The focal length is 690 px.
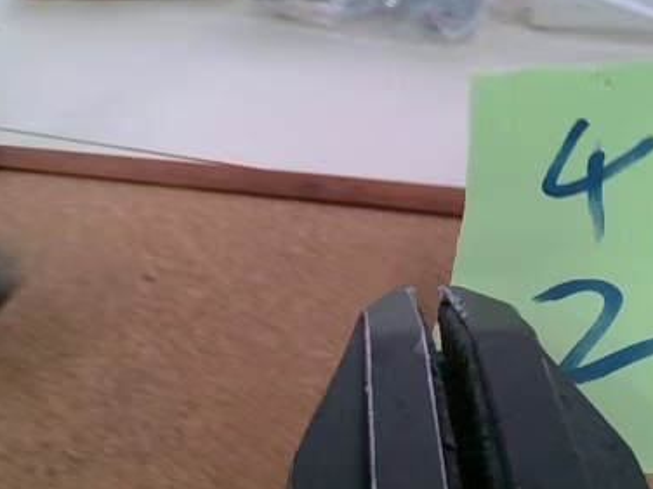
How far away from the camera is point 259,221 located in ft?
0.841

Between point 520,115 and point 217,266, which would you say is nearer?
point 520,115

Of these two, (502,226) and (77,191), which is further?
(77,191)

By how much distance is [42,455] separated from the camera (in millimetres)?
172

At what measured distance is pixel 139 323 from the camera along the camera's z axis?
212 mm

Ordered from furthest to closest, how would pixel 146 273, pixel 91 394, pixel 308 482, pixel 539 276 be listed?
pixel 146 273 → pixel 91 394 → pixel 539 276 → pixel 308 482

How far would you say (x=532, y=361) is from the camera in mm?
72

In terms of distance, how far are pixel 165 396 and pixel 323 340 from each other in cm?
4.7

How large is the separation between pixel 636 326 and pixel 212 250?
0.162m

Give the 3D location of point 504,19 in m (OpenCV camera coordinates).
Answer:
(0.118, -0.148, 0.456)

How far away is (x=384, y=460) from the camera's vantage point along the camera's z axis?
0.204 feet

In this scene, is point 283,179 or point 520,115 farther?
point 283,179

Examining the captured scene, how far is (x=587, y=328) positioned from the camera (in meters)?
0.108

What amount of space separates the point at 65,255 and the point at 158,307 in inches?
2.07

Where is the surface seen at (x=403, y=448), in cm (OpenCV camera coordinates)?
(0.7, 1.9, 6.3)

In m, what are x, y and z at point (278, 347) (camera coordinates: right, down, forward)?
(-0.014, 0.030, 0.199)

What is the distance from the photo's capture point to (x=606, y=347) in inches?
4.17

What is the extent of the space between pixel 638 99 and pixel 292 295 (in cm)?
12.1

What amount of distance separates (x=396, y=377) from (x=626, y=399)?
5.8cm

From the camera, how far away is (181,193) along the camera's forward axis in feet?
0.912

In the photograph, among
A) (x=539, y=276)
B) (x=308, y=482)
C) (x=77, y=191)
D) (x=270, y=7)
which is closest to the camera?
(x=308, y=482)

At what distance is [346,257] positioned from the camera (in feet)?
0.769

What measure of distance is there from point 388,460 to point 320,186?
20.9cm
